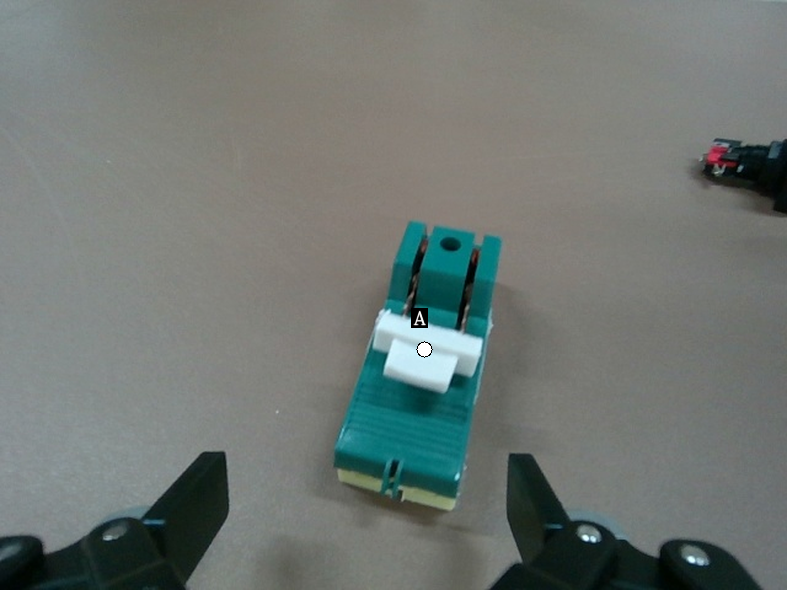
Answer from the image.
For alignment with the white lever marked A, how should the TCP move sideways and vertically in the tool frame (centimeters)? Right 2.0 cm, up 4.5 cm.
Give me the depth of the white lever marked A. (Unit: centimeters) 16.5 cm.
